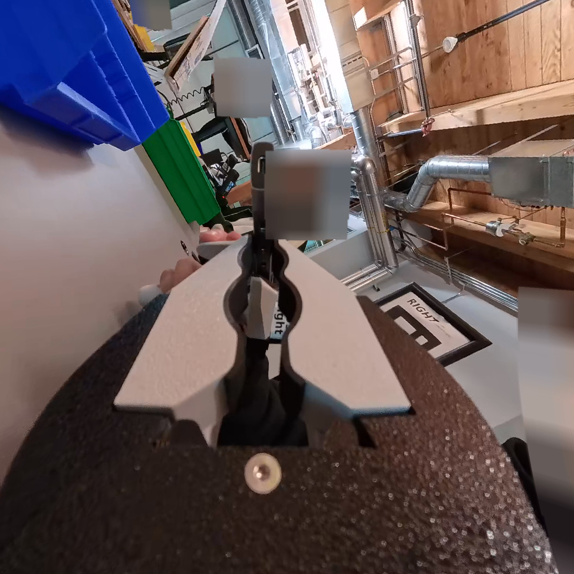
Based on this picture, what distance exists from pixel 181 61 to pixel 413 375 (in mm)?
1220

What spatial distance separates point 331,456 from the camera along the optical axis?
0.055 m

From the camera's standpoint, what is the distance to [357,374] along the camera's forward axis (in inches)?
2.93

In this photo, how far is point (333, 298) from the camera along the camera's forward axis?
9.7 centimetres

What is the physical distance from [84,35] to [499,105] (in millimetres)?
3131

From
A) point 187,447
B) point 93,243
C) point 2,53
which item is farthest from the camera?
point 93,243

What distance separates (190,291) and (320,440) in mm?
57

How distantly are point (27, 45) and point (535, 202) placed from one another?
8.519ft

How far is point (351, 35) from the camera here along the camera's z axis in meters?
3.086

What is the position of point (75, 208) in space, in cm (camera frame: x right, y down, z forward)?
(-18.9, -7.0, 24.6)

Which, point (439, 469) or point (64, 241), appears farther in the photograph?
point (64, 241)

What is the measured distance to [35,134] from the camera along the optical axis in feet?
0.772

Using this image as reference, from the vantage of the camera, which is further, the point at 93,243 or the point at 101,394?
the point at 93,243

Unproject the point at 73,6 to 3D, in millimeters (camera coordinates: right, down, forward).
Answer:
(-140, -184, 173)

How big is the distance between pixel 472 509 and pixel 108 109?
0.475 meters

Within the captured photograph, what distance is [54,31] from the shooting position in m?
0.177

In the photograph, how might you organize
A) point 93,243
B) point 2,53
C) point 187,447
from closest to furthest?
point 187,447 → point 2,53 → point 93,243

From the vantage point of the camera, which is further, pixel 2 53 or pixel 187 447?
pixel 2 53

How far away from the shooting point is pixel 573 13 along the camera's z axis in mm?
2014

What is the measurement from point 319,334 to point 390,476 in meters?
0.037

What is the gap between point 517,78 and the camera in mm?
2528

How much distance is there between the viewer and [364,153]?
3.755 meters

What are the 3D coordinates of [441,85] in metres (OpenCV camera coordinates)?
(1.653, -2.187, 3.213)
